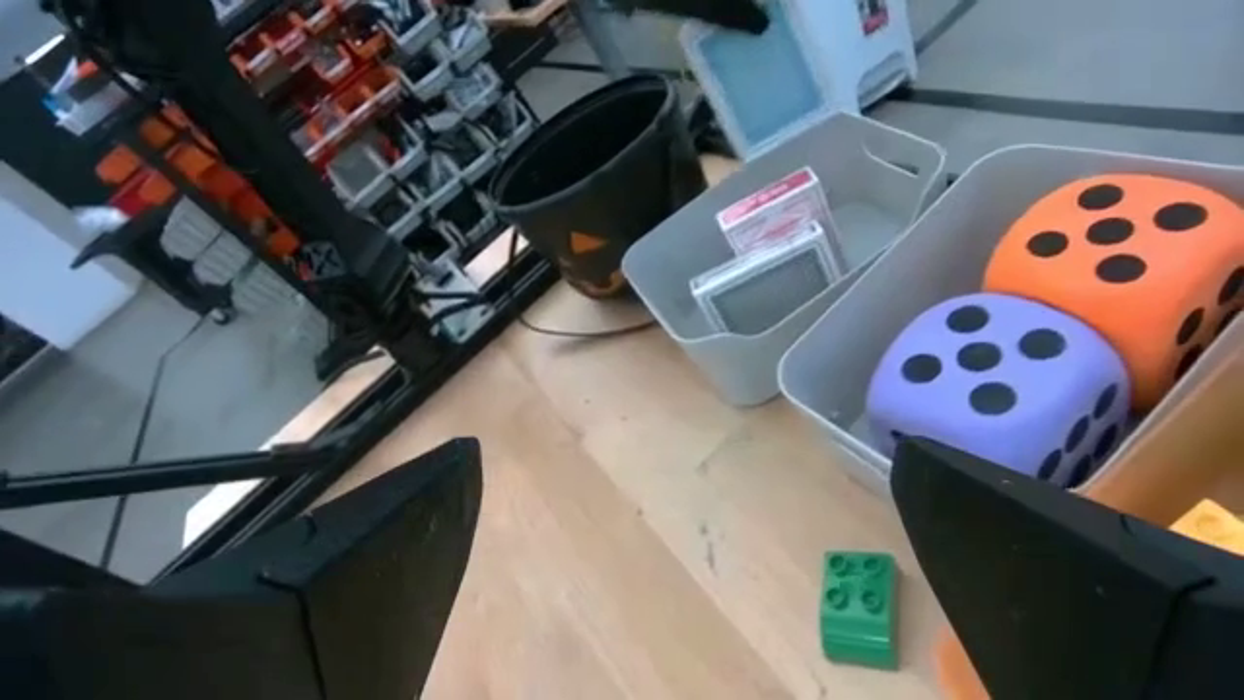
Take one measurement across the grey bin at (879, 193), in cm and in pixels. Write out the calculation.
True span ≈ 20.5 cm
Edge pixels: (679, 343), (916, 139)
Span in the image = sqrt((916 - 679)^2 + (343 - 139)^2) = 313 px
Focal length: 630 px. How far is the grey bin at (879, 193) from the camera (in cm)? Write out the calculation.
Distance from the camera = focal length * true span / span in the image = 630 * 20.5 / 313 = 41.3 cm
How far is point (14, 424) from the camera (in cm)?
455.3
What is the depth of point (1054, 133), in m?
1.629
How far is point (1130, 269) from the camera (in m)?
0.256
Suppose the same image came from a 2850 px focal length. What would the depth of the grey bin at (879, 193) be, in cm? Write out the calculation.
Distance from the camera = focal length * true span / span in the image = 2850 * 20.5 / 313 = 186.7 cm
